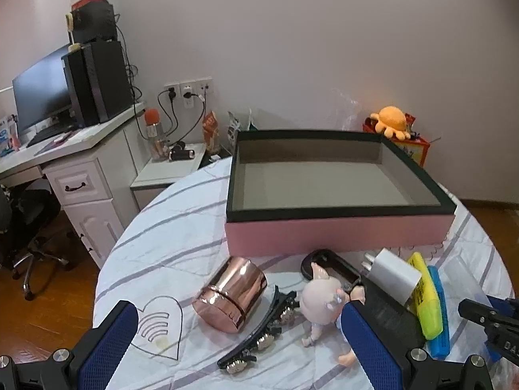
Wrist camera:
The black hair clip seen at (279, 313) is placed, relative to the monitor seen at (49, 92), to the right in this shot.
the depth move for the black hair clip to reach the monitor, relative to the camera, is farther
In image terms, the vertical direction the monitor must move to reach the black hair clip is down.
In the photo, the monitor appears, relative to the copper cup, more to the left.
